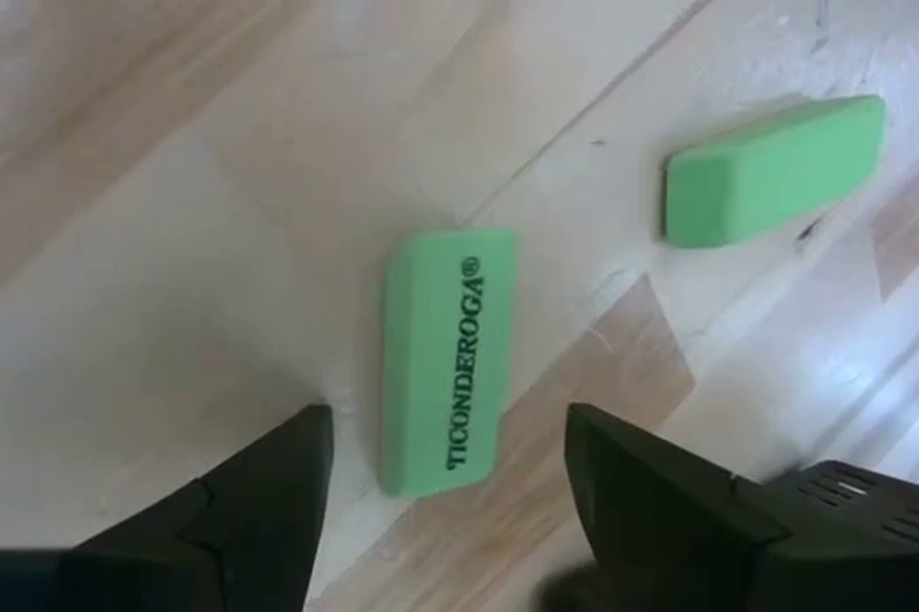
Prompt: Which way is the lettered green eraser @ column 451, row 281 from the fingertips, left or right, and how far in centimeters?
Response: Approximately 0.2 cm left.

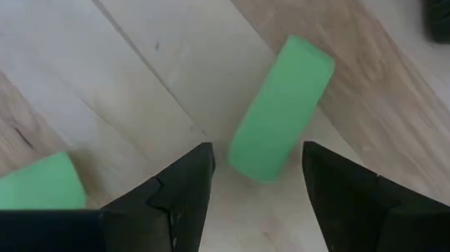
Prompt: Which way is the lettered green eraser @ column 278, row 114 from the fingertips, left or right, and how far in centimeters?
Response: Approximately 0.6 cm right.

